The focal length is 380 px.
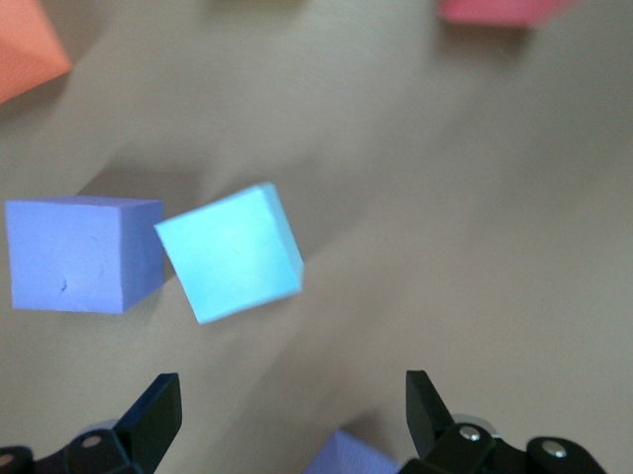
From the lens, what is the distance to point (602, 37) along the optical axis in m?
0.243

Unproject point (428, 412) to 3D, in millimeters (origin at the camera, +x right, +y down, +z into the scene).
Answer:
(34, 53, 117)

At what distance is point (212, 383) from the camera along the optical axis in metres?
0.277

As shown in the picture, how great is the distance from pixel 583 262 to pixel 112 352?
0.341 meters

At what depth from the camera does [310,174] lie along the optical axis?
25.5 cm

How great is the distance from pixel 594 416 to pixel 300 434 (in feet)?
0.737

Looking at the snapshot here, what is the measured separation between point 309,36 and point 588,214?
22.4cm

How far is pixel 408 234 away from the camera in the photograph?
0.262 meters

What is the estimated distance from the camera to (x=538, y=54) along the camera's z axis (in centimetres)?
24.4

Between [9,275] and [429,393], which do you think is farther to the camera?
[9,275]

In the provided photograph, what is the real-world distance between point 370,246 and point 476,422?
16.1cm

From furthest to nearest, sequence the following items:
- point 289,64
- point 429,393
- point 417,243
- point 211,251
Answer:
point 417,243 → point 289,64 → point 211,251 → point 429,393

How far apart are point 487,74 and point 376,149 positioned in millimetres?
86

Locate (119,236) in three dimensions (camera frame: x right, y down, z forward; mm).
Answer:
(-105, -1, 201)

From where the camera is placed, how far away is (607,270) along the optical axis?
0.886ft

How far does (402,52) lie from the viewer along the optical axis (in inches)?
9.55

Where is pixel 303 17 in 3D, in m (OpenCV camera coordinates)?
(-0.010, -0.139, 0.238)

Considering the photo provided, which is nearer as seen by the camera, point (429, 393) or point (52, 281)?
point (429, 393)

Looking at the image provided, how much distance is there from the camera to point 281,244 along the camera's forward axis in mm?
198

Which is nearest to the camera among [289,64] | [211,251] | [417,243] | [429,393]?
[429,393]

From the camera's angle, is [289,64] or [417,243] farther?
[417,243]

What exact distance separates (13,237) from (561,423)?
1.258 ft

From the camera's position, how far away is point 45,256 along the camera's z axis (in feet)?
0.662
